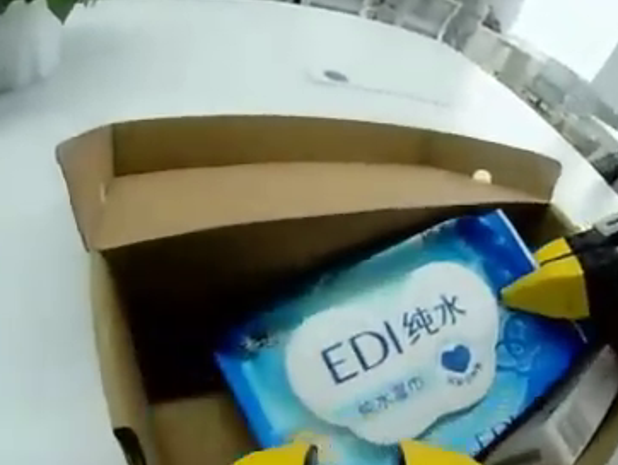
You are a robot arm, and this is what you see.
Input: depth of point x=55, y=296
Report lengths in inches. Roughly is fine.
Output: 7
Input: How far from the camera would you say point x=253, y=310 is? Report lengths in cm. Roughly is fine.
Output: 17
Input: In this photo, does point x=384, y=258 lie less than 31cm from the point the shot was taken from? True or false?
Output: True.
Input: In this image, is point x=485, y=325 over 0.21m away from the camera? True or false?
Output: False.
